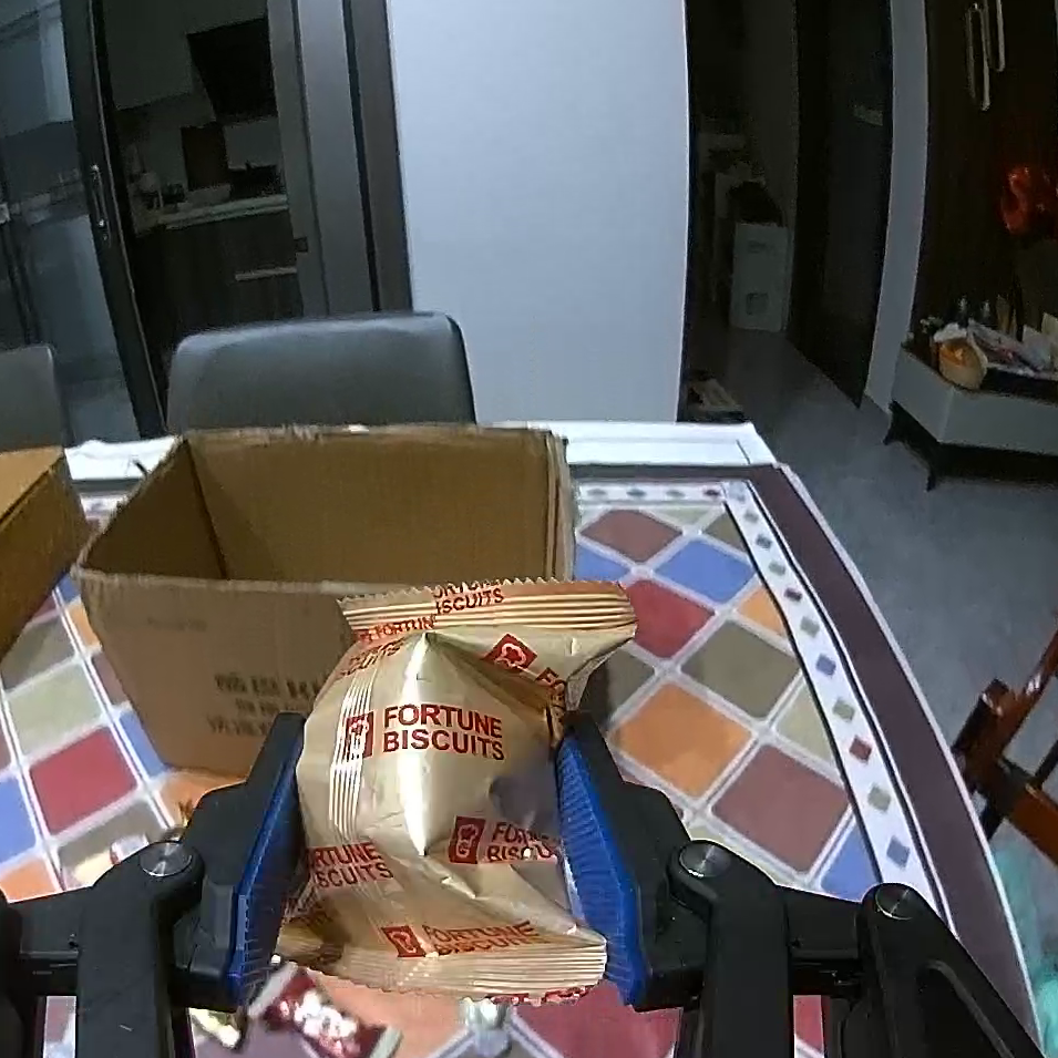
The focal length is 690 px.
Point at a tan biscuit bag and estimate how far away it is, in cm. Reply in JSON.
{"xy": [437, 720], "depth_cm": 9.2}
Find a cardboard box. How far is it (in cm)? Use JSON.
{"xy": [270, 520], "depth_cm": 43.1}
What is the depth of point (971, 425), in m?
1.696
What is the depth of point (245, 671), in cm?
30.6
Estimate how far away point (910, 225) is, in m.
1.805
